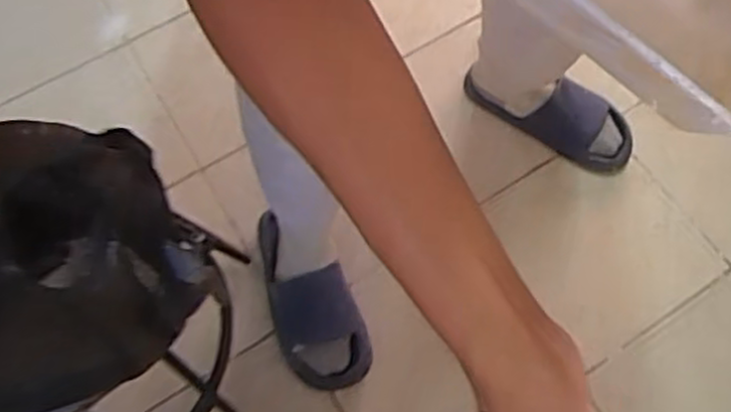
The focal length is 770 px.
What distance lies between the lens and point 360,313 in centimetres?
114.3

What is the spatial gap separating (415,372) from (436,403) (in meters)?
0.054

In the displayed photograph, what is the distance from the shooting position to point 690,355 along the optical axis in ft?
3.650

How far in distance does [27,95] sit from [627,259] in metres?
1.027

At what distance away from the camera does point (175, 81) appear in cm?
135.9

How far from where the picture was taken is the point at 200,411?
0.939 m

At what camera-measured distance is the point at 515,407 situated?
0.354 m

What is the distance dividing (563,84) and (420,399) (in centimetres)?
53.3

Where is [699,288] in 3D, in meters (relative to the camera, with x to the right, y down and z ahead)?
(0.509, 0.125, 1.144)

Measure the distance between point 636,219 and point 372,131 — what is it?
0.930m

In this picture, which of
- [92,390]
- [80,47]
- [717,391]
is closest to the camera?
[92,390]

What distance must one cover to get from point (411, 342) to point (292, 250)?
0.739 feet

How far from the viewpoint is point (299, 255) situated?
1.128 metres

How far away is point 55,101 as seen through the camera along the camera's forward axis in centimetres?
133.6

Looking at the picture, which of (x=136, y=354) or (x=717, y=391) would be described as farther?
(x=717, y=391)

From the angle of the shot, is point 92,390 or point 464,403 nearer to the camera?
point 92,390

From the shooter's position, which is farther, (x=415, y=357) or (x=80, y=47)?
(x=80, y=47)

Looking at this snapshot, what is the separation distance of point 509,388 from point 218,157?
3.281ft

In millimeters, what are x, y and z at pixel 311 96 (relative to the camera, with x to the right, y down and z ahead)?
(-25, -52, 359)

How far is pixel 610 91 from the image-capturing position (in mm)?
1228

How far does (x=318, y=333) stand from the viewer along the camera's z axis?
3.650 ft

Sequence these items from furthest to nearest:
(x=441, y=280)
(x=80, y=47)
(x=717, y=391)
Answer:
(x=80, y=47)
(x=717, y=391)
(x=441, y=280)

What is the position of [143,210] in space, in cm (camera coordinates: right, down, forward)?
(-17.0, 0.2, 61.4)
